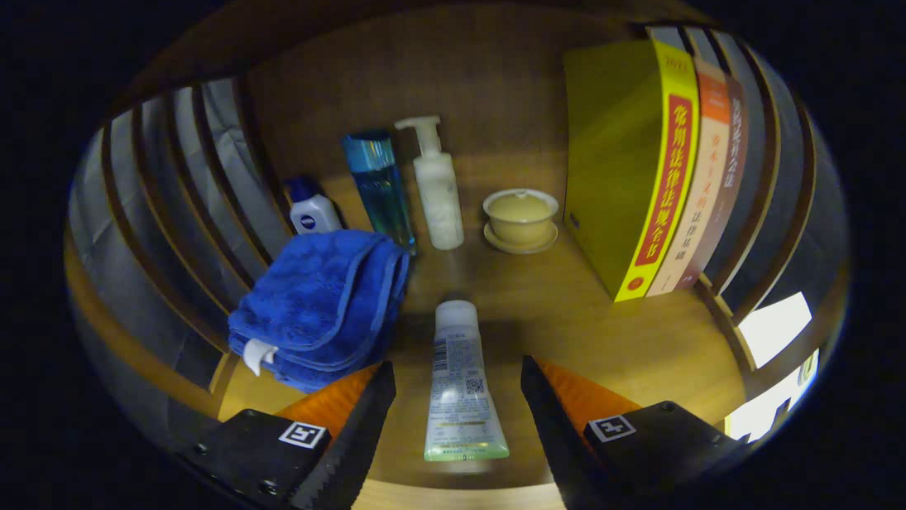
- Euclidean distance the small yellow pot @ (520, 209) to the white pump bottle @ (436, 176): 99 mm
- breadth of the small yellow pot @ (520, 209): 66 mm
